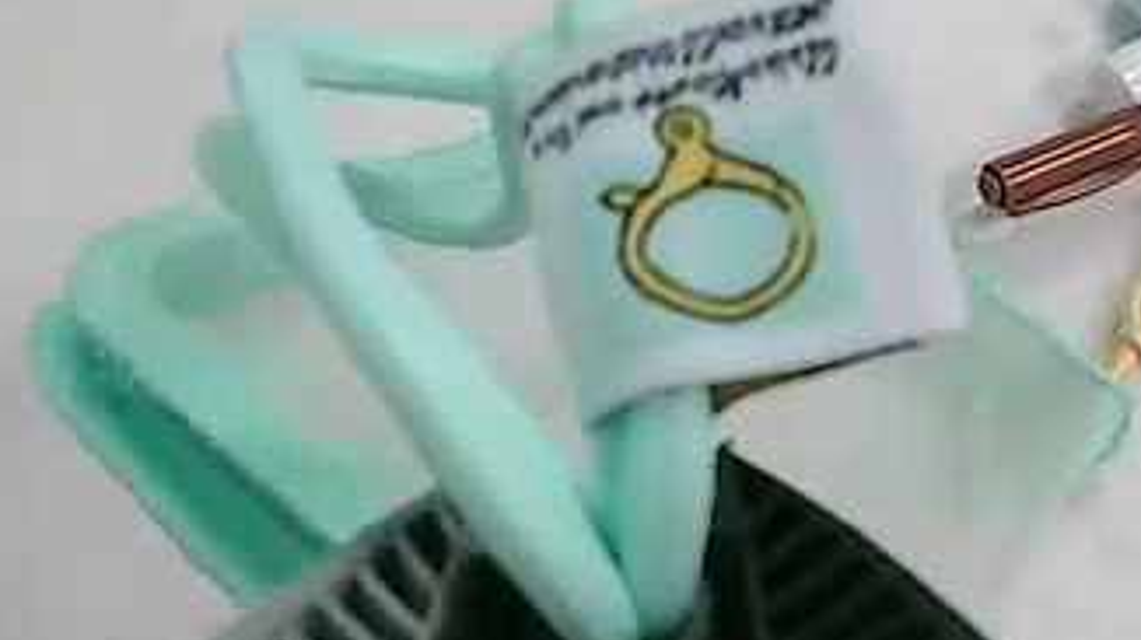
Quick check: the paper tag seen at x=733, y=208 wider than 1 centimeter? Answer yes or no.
yes
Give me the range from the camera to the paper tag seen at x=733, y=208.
116 millimeters
